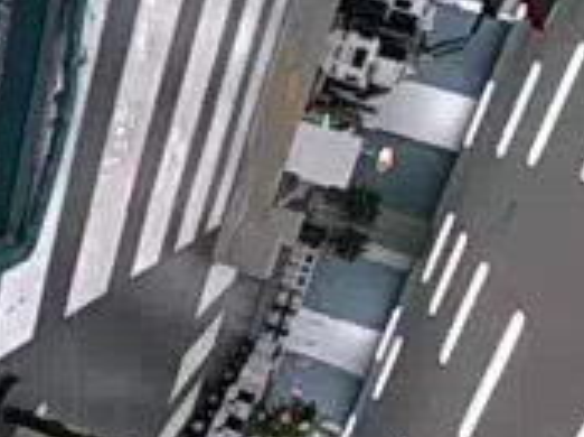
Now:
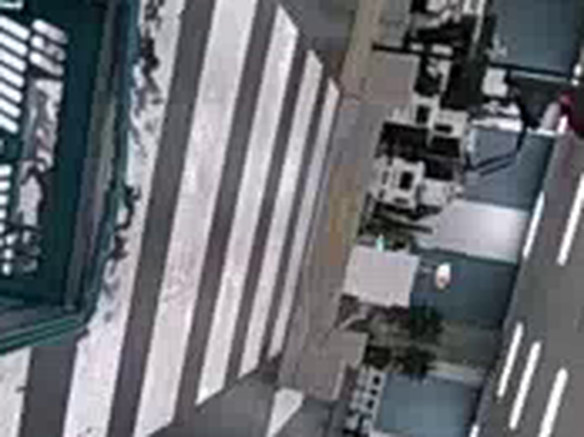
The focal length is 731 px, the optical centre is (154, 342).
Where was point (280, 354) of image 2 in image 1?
[217, 228]
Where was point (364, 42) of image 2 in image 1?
out of view
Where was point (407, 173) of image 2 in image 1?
[361, 49]
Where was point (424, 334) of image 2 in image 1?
[360, 216]
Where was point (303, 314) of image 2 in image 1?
[244, 189]
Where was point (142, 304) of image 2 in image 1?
[82, 172]
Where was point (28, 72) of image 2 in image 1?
out of view
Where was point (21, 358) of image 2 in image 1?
out of view
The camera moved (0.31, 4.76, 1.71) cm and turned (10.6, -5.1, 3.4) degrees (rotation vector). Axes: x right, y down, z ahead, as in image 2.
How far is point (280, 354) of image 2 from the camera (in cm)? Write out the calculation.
Same point in image 1: (217, 228)
Lens distortion: small
With the camera's turn undone = (217, 228) rotated by (-10.6, 5.1, -3.4) degrees = (279, 358)
Shift in y = 358 - 354 = 4 px, too small to triangulate
Depth by eye ≈ 638.2 cm
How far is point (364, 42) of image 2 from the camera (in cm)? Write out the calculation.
Same point in image 1: out of view, so can't triangulate
Depth by eye ≈ 593.6 cm
